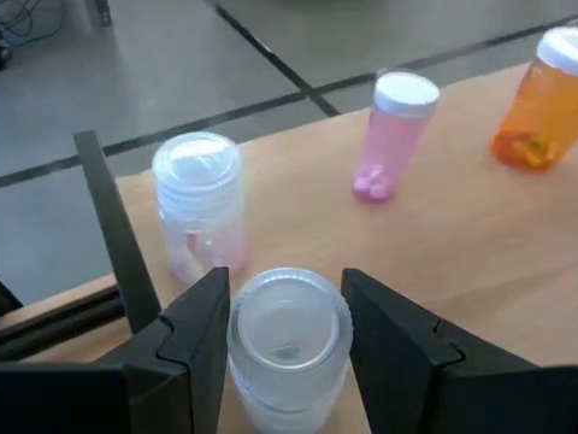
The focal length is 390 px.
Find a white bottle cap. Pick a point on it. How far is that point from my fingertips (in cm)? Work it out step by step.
Where the fingertips would meet: pixel (293, 288), depth ~ 11.0 cm
White bottle cap: pixel (405, 91), depth ~ 16.7 cm
Ahead = object depth - fingertip depth = 16.7 - 11.0 = 5.7 cm
Right of the fingertips ~ 5.4 cm
Down from the fingertips ~ -7.5 cm
Straight-line distance = sqrt(ahead**2 + right**2 + down**2) = sqrt(5.7**2 + 5.4**2 + (-7.5)**2) = 10.9 cm
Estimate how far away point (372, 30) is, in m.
2.511
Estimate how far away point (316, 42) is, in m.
2.392
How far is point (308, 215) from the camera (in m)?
0.201
